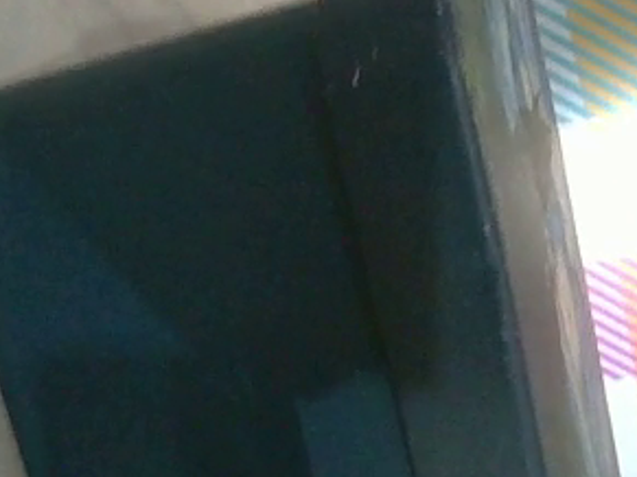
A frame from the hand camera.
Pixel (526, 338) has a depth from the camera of 4.1 inches.
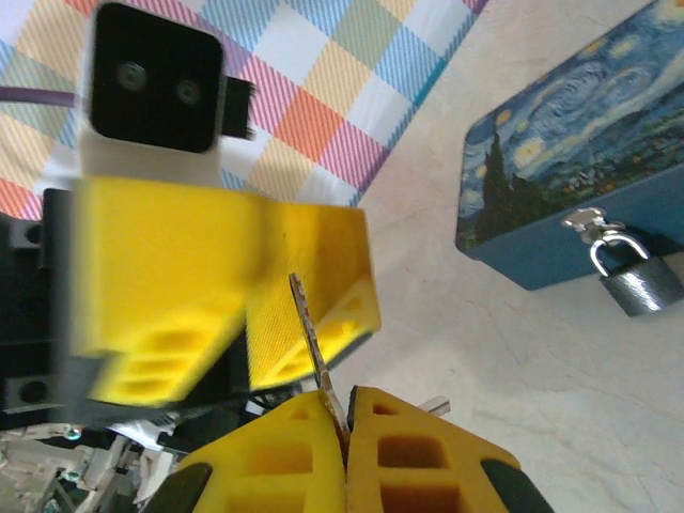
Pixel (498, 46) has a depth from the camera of 21.0 inches.
